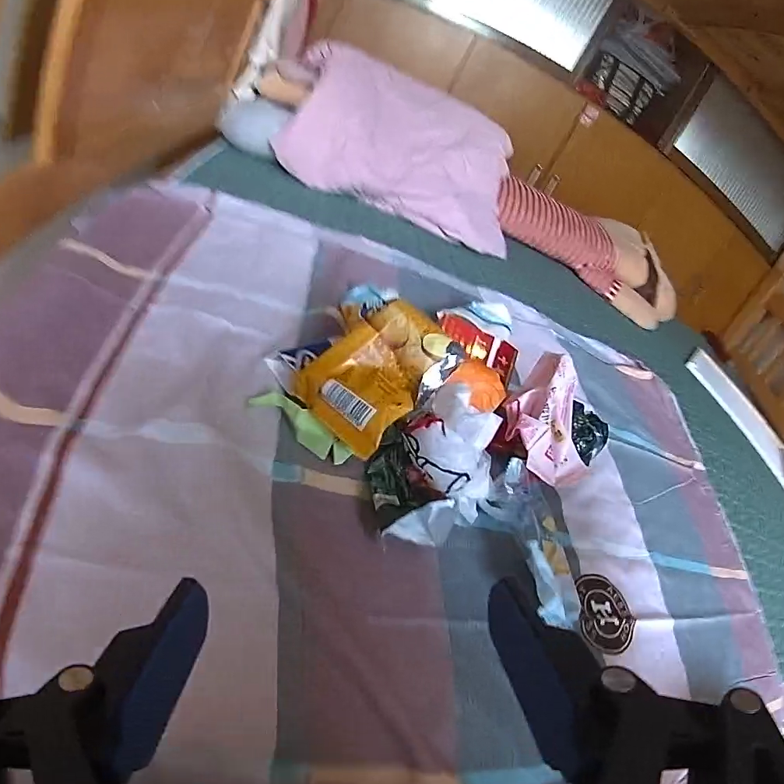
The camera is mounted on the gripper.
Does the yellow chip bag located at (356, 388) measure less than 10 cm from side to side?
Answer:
Yes.
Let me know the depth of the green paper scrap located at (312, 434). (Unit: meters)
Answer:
Looks like 0.346 m.
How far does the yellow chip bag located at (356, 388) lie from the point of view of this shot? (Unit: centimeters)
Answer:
Roughly 32.0 cm from the viewpoint.
